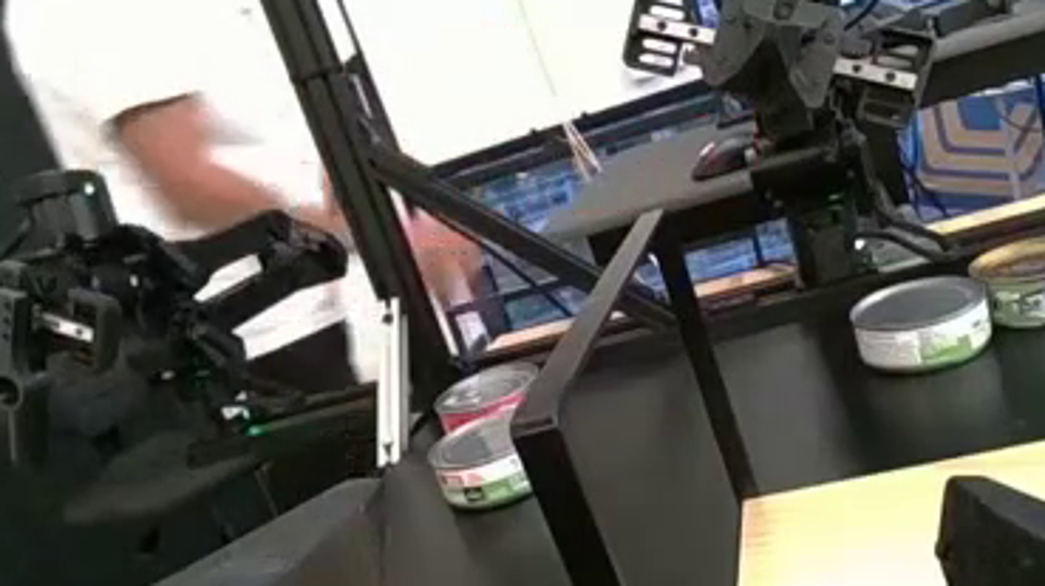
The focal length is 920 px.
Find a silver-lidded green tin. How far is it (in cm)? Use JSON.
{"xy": [921, 324], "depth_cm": 56.0}
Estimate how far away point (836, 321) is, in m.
0.69
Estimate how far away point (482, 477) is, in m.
0.58
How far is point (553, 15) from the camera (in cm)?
296.6
